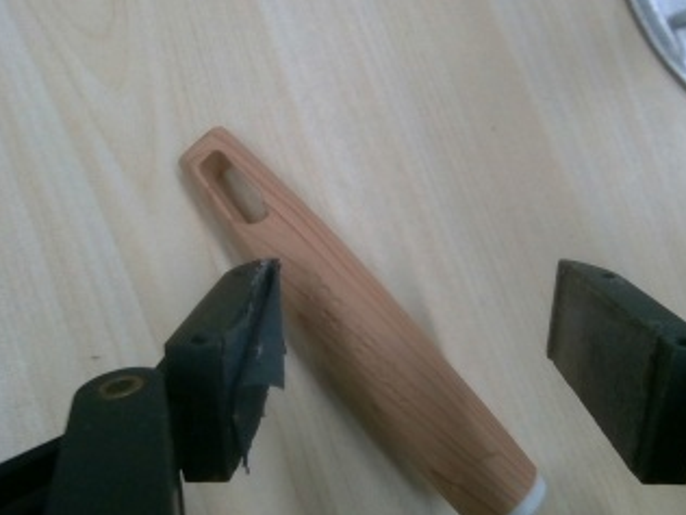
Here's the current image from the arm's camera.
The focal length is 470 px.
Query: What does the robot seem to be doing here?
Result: It seems to be lining up its open gripper to pick up the handle from the table.
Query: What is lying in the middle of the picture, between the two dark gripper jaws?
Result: It is a brown handle with a wood-grain look.
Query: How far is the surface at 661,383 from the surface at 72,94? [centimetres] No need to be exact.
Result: 15 cm
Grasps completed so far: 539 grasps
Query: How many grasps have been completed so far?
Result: So far, 539 grasps have been completed.
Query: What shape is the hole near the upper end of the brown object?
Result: The hole is a long slot with rounded ends.
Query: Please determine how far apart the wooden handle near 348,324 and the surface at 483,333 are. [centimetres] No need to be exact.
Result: 5 cm
